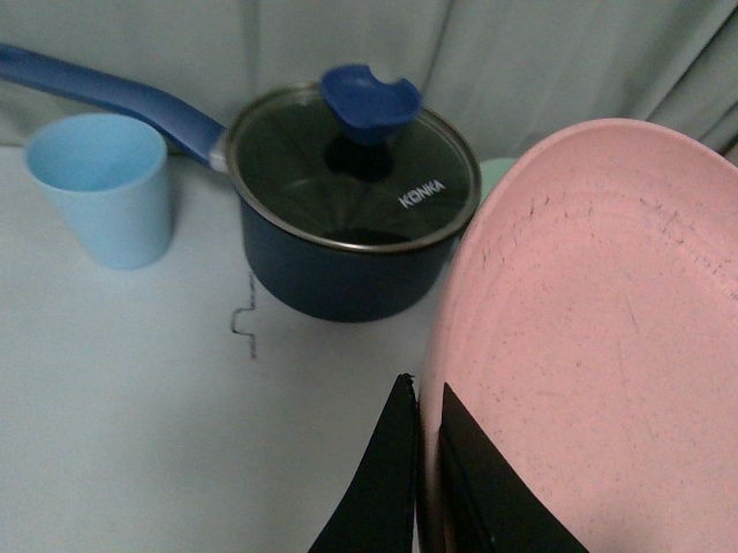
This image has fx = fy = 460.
Query: Camera-to-spot at pixel (475, 36) range? Round it. Spell it out.
Result: thirty-three centimetres
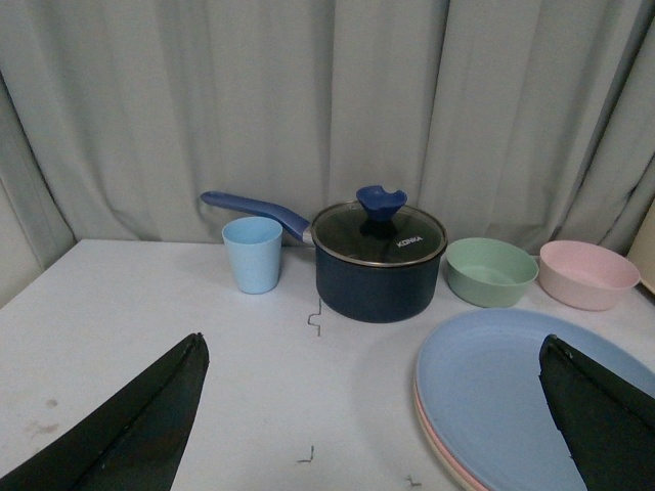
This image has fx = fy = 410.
Query: Camera-to-spot at pixel (82, 457) range? Round it. Spell it out.
Result: six centimetres
